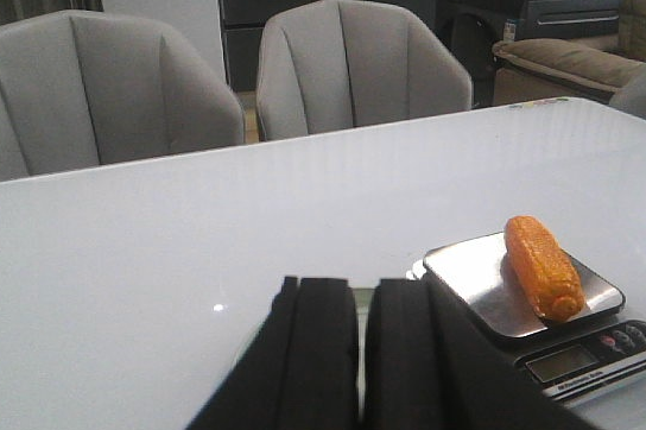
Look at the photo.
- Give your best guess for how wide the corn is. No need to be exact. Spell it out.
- four centimetres
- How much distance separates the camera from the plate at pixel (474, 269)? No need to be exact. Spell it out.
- fifty-four centimetres
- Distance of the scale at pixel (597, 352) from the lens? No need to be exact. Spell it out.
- forty-six centimetres
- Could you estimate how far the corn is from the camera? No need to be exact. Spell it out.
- forty-six centimetres
